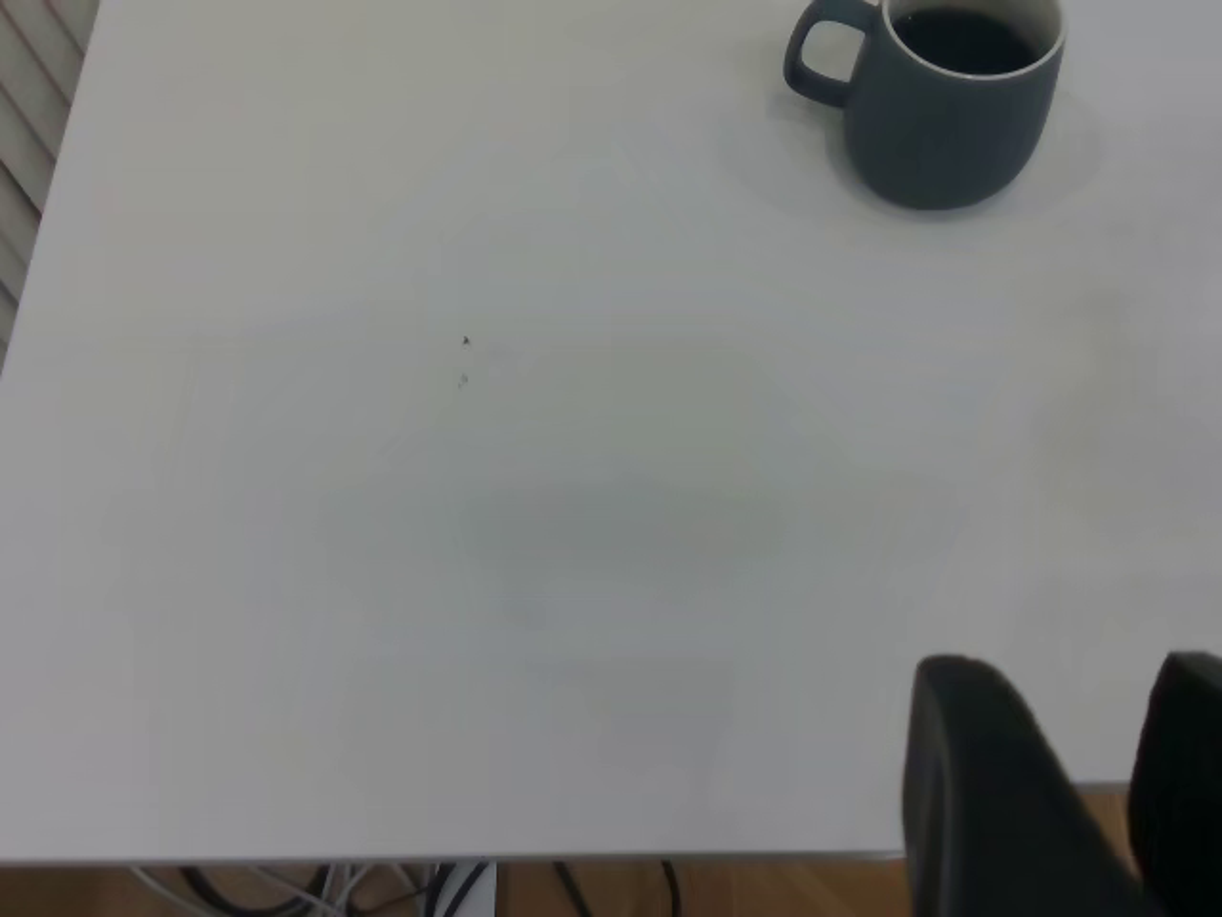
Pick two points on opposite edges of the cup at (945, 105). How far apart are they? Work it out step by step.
Real span ≈ 11.3 cm
Opposite edges: (825, 105), (1049, 105)
Span in the image = 1049 − 825 = 224 px
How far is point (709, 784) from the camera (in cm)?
46.1
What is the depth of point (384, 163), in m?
0.599
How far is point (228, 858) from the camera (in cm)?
45.5
